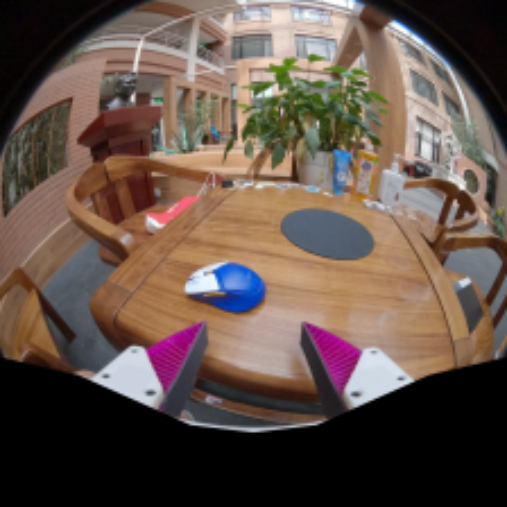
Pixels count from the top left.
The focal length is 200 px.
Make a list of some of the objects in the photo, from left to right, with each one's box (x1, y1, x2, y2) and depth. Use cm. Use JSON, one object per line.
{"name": "wooden chair", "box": [66, 156, 208, 265], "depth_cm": 123.1}
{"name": "wooden podium", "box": [77, 106, 161, 265], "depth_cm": 106.9}
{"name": "blue and white mouse", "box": [186, 263, 265, 312], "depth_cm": 23.9}
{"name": "wooden chair", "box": [190, 387, 326, 426], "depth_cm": 43.6}
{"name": "black round mat", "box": [281, 208, 373, 260], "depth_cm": 39.8}
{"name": "blue tube", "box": [333, 149, 351, 195], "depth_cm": 56.3}
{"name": "white pump bottle", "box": [378, 154, 405, 206], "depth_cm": 53.1}

